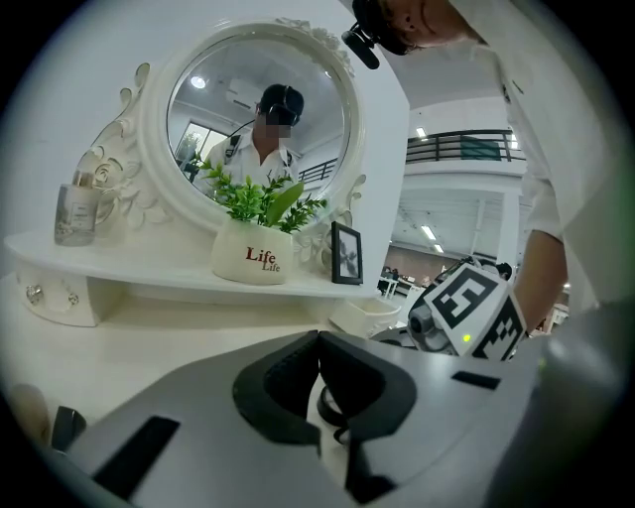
- depth from camera for the surface at (202, 250)
Use millimeters. Tell me briefly.
- Maybe 227 mm.
- Please tell me the depth of the surface at (366, 205) as seen from the camera. Use millimeters. Tell me briefly.
- 526 mm, roughly.
- Tell me which of the surface at (213, 210) and the surface at (359, 353) is more distant from the lens. Tell me briefly.
- That would be the surface at (213, 210).
